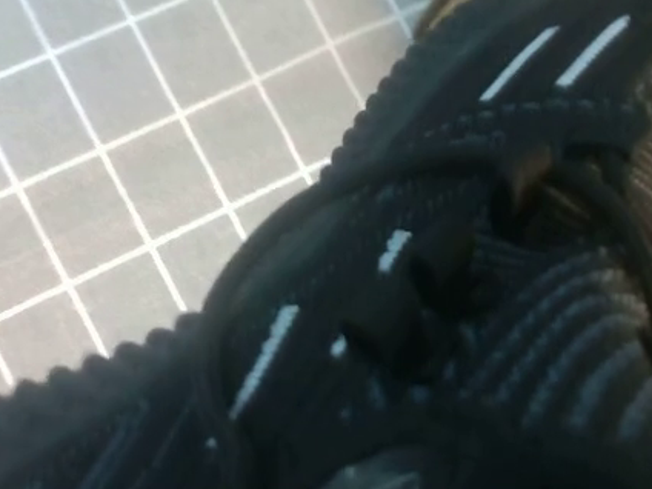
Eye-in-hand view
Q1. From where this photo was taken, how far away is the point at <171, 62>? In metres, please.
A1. About 0.425 m.

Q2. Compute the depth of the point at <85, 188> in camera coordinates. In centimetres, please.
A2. About 40.5 cm.

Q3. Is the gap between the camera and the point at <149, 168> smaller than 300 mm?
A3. No.

